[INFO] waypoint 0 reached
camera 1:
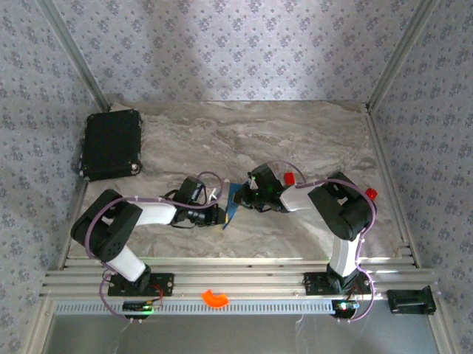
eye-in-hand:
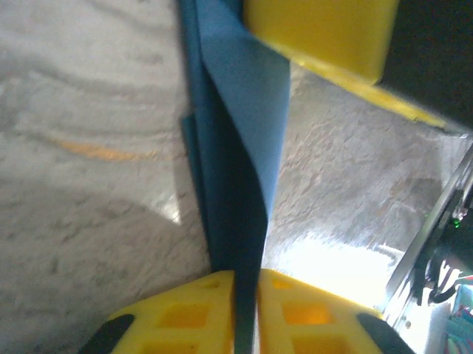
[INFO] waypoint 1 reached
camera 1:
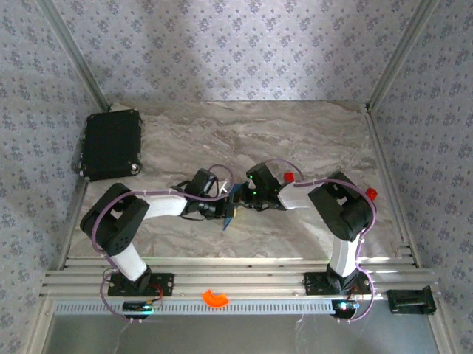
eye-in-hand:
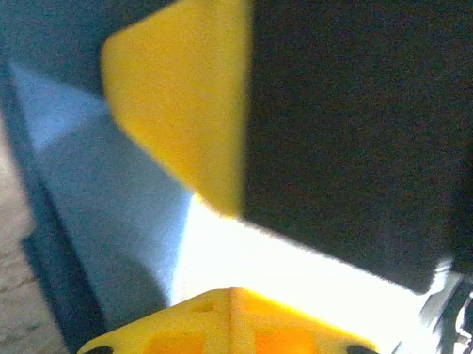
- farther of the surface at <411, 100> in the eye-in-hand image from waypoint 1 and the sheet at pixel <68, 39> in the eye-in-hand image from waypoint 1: the sheet at pixel <68, 39> in the eye-in-hand image from waypoint 1
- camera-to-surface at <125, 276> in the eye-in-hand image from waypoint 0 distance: 7.0 cm
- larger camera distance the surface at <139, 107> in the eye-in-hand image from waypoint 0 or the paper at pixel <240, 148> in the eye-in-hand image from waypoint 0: the paper at pixel <240, 148> in the eye-in-hand image from waypoint 0
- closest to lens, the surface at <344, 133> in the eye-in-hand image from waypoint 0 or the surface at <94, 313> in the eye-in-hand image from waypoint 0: the surface at <94, 313> in the eye-in-hand image from waypoint 0
